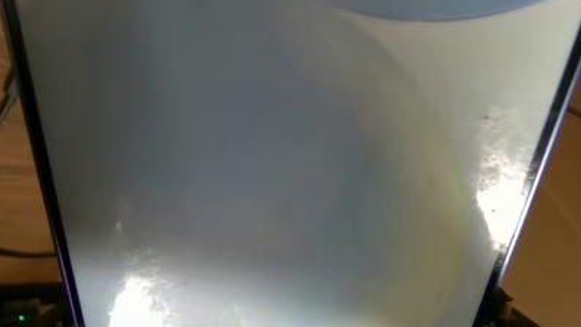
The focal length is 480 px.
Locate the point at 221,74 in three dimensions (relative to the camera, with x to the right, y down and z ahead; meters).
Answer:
(-0.010, -0.012, 0.066)

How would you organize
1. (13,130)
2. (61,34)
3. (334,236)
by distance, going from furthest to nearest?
(13,130) > (334,236) > (61,34)

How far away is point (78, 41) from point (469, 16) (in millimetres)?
53

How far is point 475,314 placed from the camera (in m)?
0.09

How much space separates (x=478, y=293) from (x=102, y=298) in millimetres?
69

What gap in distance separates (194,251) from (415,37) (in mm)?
48

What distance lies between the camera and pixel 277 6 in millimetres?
63

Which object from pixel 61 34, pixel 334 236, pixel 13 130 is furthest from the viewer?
pixel 13 130

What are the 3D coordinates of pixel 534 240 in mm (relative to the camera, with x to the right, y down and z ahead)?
(392, 124, 796)

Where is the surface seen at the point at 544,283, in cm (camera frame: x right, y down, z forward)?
(39.9, 18.9, 78.0)

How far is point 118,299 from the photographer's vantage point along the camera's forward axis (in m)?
0.08

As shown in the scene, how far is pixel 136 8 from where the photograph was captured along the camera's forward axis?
60 mm

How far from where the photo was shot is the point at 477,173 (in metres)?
0.08

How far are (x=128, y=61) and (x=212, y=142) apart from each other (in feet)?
0.06

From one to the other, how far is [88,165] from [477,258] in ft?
0.22

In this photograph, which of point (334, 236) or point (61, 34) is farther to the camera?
point (334, 236)

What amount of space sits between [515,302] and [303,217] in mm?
826

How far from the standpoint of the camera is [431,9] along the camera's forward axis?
65 millimetres

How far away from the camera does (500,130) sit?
76mm

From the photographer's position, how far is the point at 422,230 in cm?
8.4

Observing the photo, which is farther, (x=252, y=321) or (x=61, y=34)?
(x=252, y=321)

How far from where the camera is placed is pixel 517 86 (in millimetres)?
72

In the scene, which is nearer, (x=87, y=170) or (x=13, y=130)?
(x=87, y=170)
